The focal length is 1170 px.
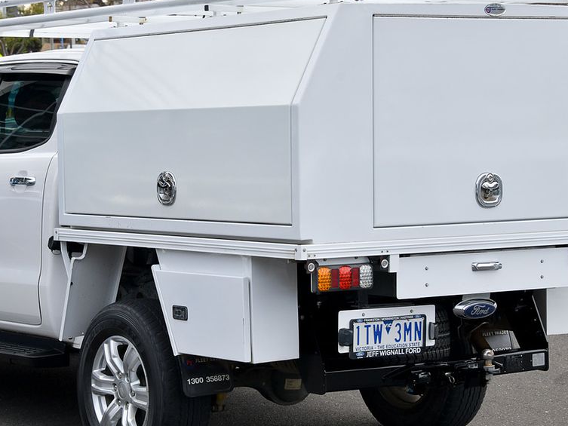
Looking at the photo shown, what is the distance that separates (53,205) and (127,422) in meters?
1.22

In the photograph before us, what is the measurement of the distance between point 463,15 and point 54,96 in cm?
234

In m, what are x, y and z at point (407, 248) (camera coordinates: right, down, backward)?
(0.52, 0.15, -4.96)

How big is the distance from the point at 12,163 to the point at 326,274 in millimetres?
2264

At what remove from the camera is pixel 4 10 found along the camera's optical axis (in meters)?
7.22

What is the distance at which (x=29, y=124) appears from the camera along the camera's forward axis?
6.37 m

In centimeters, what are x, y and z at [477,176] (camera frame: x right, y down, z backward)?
(84, -16, -516)

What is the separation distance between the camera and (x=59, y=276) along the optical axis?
19.5ft

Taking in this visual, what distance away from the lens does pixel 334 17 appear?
4791 mm

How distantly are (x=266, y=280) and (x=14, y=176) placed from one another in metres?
1.88

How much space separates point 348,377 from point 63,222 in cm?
169

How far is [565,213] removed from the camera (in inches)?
212

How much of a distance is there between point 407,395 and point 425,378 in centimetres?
107

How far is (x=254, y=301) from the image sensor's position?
4.95 meters

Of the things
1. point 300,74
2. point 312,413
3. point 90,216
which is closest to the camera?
point 300,74

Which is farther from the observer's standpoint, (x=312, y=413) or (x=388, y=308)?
(x=312, y=413)

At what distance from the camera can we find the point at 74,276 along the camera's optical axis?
5883mm

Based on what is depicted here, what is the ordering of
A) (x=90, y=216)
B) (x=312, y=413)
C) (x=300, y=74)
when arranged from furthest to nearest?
(x=312, y=413)
(x=90, y=216)
(x=300, y=74)

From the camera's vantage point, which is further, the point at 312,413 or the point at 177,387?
the point at 312,413

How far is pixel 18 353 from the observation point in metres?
6.12

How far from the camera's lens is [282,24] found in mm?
4935

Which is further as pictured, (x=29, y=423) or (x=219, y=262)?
(x=29, y=423)

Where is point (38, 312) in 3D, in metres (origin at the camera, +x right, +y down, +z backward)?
(-1.28, 0.52, -6.06)
